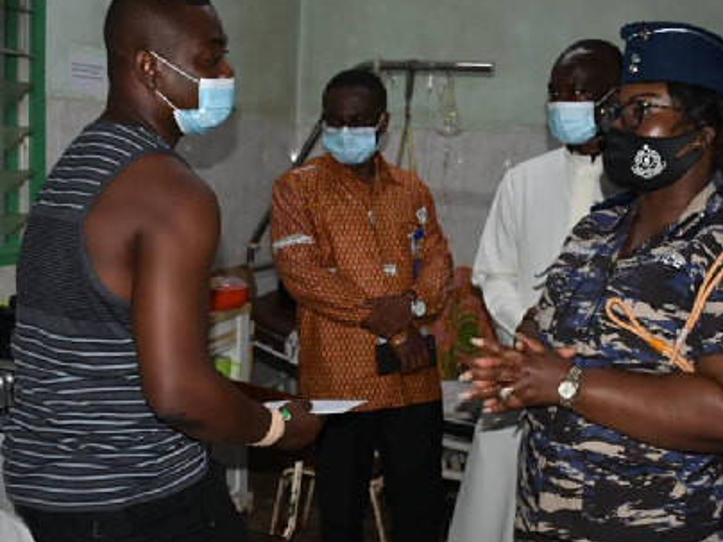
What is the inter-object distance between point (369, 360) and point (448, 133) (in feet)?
8.04

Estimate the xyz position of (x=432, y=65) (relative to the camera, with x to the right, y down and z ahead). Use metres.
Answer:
(0.40, -1.15, 4.69)

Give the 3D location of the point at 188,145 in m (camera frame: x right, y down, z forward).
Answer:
(-0.84, -0.61, 4.07)

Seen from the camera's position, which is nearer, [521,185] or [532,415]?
[532,415]

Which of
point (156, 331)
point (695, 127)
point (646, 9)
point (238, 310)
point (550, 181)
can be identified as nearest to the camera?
point (156, 331)

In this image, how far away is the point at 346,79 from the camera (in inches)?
112

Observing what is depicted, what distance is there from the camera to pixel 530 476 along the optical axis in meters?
1.63

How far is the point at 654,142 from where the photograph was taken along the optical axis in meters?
1.54

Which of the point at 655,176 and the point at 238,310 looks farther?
the point at 238,310

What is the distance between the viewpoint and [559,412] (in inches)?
61.3

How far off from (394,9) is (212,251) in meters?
3.87

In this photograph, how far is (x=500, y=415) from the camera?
2522mm

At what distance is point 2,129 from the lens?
3014 mm

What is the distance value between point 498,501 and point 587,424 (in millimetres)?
1120

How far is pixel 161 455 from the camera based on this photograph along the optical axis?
147 cm

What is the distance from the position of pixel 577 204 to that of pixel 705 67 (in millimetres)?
1009

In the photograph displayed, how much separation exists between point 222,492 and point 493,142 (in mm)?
3542

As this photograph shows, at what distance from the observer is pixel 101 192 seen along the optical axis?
134cm

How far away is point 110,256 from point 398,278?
1582mm

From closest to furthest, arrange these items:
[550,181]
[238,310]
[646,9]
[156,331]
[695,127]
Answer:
[156,331], [695,127], [550,181], [238,310], [646,9]

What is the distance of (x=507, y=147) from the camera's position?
4.77 m

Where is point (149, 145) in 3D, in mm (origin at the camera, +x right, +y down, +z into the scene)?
(-354, -209, 1405)

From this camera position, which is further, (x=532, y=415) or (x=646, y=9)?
(x=646, y=9)
